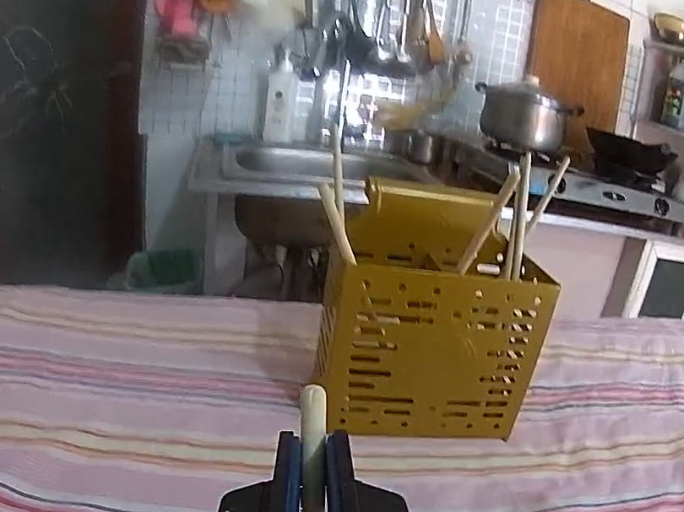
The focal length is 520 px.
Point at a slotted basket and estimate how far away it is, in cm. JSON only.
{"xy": [421, 351], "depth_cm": 33.7}
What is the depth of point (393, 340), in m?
0.33
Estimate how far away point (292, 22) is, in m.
1.28
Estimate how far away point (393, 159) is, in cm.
143.3
